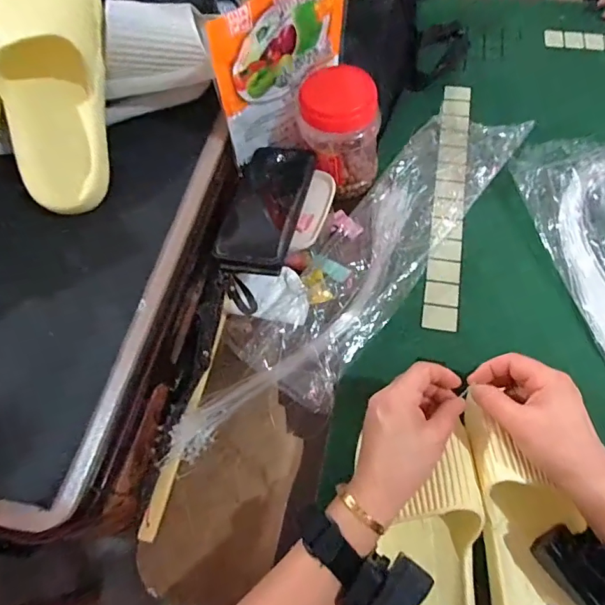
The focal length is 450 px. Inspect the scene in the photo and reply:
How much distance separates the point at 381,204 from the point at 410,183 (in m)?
0.046

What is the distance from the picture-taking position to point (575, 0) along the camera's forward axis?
0.704 metres

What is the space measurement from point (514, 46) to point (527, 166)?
280 mm

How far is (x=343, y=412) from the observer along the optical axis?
461 mm

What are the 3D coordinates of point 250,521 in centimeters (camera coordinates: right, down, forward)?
(-4.7, 20.6, 43.2)

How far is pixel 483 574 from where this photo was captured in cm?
37.8

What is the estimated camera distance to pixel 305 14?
460mm

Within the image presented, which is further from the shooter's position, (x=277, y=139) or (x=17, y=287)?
(x=277, y=139)

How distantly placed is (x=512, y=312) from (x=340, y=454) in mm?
245

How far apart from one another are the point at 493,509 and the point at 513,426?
0.090m

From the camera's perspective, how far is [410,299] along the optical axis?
1.667ft

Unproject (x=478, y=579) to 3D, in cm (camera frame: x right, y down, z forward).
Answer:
(15.4, 24.0, 37.8)

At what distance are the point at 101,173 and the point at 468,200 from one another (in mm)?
419

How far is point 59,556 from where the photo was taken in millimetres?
1012

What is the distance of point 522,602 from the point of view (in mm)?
355

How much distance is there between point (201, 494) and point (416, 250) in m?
0.355

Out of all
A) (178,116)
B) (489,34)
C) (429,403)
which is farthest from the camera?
(489,34)

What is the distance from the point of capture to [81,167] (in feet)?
1.507

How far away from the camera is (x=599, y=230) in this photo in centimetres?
48.4

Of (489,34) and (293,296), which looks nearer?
(293,296)

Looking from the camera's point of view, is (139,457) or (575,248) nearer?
(139,457)

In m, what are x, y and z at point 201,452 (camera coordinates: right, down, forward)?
(-0.098, 0.150, 0.463)

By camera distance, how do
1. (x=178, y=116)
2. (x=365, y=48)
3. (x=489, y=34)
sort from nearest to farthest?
1. (x=178, y=116)
2. (x=365, y=48)
3. (x=489, y=34)
